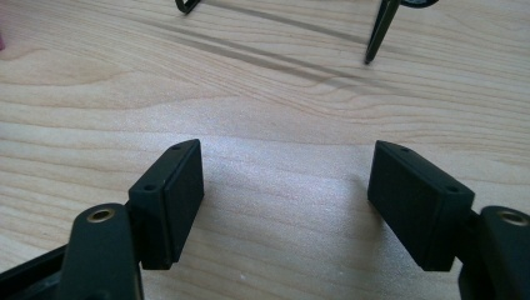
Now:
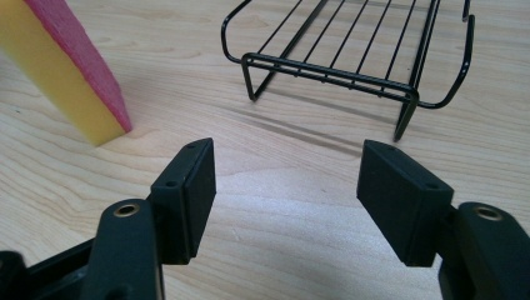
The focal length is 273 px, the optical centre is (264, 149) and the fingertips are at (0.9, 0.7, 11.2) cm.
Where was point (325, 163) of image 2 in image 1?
[277, 90]
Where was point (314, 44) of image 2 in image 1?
out of view
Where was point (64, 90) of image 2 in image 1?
out of view
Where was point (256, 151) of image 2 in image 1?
[185, 76]
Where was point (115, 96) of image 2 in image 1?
out of view
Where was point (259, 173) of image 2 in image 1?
[187, 103]
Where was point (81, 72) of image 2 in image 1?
out of view
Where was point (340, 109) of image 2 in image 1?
[299, 25]
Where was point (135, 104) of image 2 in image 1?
[12, 15]
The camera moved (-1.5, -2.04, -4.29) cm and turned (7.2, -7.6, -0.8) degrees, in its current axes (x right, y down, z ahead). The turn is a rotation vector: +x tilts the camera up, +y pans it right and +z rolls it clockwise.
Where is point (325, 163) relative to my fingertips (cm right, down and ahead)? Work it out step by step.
In image 1: (277, 90)
Lens distortion: small
Without the rotation = (277, 90) rotated by (-7.2, 7.6, 0.8) degrees = (314, 125)
Shift in y = 125 − 163 = -38 px
Pixels from centre = 125 − 149 = -24 px
Depth = (focal length × move down − pixels from centre × move ahead) ÷ shift = (273 × (-2.04) − (-24) × (-4.29)) ÷ (-38) = (-556.92 − 102.96) ÷ (-38) = -659.88 ÷ (-38) = 17.4 cm
Right of the camera = (x − centre x) × depth ÷ focal length = (325 − 264) × 17.4 ÷ 273 = 3.9 cm
Down from the camera = (y − centre y) × depth ÷ focal length = (163 − 149) × 17.4 ÷ 273 = 0.9 cm
Offset = (right, down, depth) − fingertips = (3.9, 0.9, 17.4) − (0.9, 0.7, 11.2) = (3.0, 0.2, 6.2) cm
Is that point where the fingertips would close? no
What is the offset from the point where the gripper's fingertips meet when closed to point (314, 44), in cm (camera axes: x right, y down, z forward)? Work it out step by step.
In image 1: out of view, so can't triangulate
Depth by eye ≈ 23.8 cm
Right of the camera ≈ 4.4 cm
Down from the camera ≈ -9.3 cm
Offset = (right, down, depth) − fingertips = (4.4, -9.3, 23.8) − (0.9, 0.7, 11.2) = (3.5, -10.0, 12.6) cm
Is that point where the fingertips would close? no
